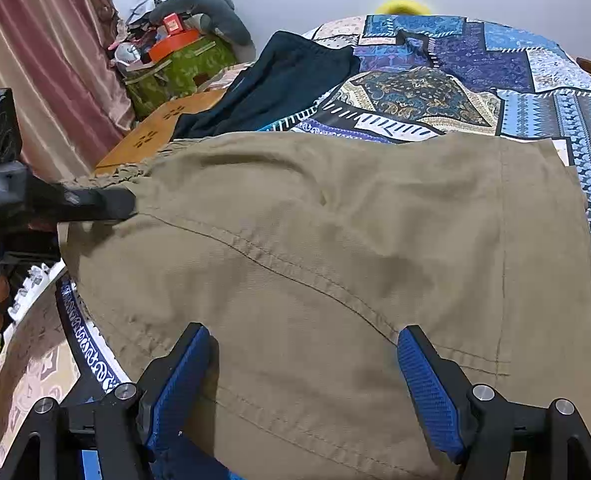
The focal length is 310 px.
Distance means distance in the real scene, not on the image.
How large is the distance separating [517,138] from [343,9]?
1.346 m

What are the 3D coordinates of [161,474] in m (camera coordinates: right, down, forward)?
(-0.050, 0.085, 0.081)

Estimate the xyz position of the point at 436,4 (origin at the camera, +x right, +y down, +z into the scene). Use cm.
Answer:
(61.7, -106.5, 96.7)

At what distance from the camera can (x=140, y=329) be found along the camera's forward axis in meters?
0.118

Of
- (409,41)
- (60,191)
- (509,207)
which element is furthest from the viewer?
(409,41)

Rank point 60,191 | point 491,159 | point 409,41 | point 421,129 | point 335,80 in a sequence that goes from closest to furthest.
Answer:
point 60,191
point 491,159
point 421,129
point 335,80
point 409,41

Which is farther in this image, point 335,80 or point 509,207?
point 335,80

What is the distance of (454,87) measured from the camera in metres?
0.353

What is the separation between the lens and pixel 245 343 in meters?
0.118

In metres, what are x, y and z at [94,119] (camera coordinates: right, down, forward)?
(-1.149, -0.703, 1.398)

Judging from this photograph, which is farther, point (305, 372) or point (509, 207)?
point (509, 207)

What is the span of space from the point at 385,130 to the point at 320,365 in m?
0.275

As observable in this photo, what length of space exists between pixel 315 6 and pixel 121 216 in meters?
1.587

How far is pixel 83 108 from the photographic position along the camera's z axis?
1.334 metres

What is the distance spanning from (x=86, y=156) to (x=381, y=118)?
1.682 metres

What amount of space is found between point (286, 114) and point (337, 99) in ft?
0.336

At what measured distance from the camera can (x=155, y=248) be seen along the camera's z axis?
5.69 inches

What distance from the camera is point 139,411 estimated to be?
63 millimetres

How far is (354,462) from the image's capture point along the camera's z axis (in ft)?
0.275

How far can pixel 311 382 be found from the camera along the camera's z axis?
10.5 centimetres

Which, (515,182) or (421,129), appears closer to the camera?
(515,182)

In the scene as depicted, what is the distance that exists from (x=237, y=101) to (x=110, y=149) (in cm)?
143.7

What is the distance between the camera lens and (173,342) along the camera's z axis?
0.376 ft
